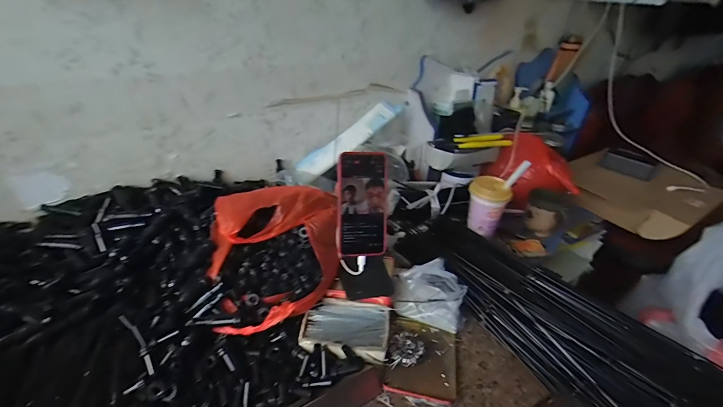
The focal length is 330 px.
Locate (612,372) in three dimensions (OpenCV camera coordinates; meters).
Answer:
(0.330, 0.222, 0.439)

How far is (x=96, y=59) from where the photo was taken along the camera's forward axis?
1.878 ft

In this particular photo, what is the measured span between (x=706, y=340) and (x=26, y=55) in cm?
140.4

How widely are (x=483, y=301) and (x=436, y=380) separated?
0.149m

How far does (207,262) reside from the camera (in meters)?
0.540

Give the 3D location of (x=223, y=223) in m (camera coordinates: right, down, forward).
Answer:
(-0.229, 0.033, 0.552)

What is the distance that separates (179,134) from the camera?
27.58 inches

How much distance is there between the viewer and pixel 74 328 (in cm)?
45.8

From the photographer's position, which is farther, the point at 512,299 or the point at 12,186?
the point at 12,186

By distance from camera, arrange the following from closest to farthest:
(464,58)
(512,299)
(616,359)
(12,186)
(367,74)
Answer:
(616,359) < (512,299) < (12,186) < (367,74) < (464,58)

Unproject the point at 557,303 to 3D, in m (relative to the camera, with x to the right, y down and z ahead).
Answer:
(0.320, 0.163, 0.546)

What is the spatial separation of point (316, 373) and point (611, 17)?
4.273ft

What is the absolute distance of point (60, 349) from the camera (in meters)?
0.432

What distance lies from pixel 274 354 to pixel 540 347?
0.382 meters

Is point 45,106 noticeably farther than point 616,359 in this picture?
Yes

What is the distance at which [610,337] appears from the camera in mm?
488

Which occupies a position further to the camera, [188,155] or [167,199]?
[188,155]

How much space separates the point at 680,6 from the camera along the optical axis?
40.76 inches

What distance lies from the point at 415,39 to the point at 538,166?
457mm

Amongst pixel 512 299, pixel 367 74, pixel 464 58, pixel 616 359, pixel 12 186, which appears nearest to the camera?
pixel 616 359

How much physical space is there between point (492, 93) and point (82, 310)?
40.26 inches

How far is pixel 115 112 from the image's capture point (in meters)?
0.626

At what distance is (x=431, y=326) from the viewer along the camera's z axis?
1.780ft
